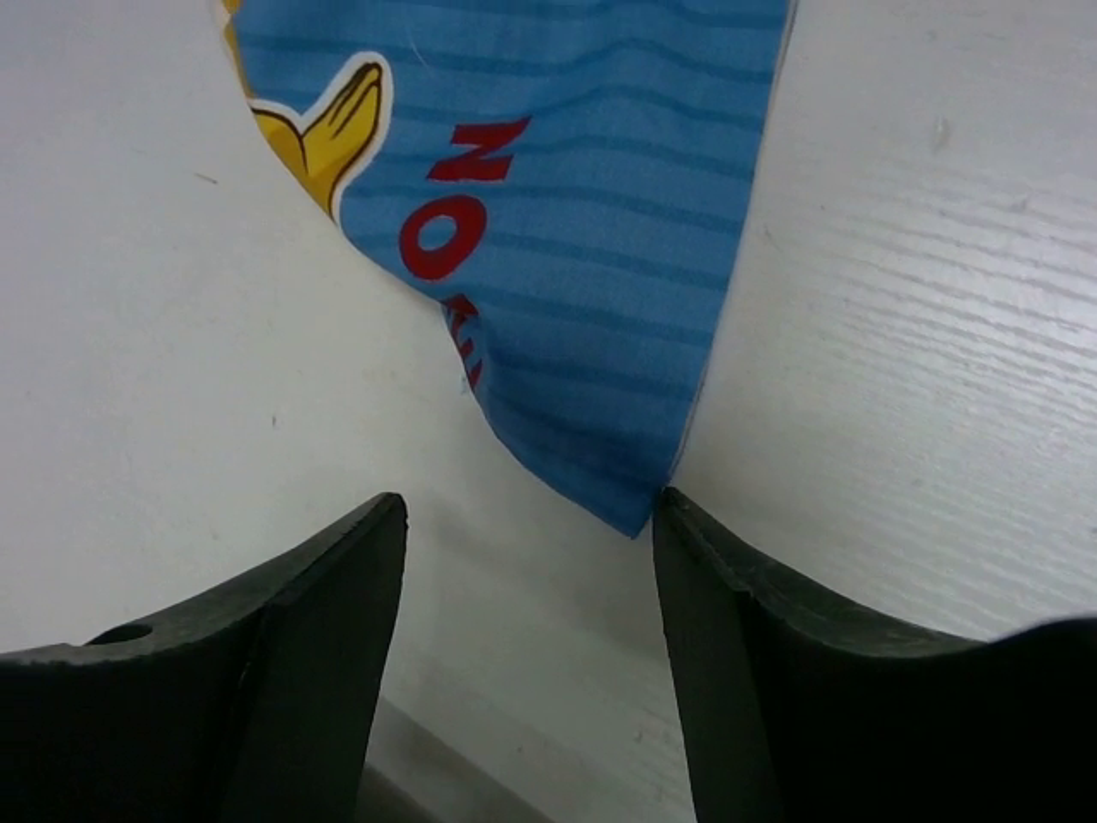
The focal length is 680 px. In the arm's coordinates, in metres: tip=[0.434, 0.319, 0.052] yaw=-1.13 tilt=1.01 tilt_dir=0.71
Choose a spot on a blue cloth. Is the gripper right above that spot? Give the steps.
Blue cloth: at (585, 292)
Going straight down, the gripper lands at: (553, 501)
Error right in the picture ≈ 0.013 m
Error up in the picture ≈ 0.047 m
Picture right, in the arm's axes = (cos(yaw), sin(yaw)) = (cos(-1.13), sin(-1.13)) = (0.427, -0.904)
Picture up, in the arm's axes = (-sin(yaw), cos(yaw)) = (0.904, 0.427)
Move = error right × picture right + error up × picture up = 0.013 × (0.427, -0.904) + 0.047 × (0.904, 0.427) = (0.048, 0.008) m
Target = tip + move = (0.434, 0.319) + (0.048, 0.008) = (0.482, 0.327) m
Length of the move = √(0.048² + 0.008²) = 0.049 m
Lined up (within 0.02 m)? 0.049 ≥ 0.02, so no
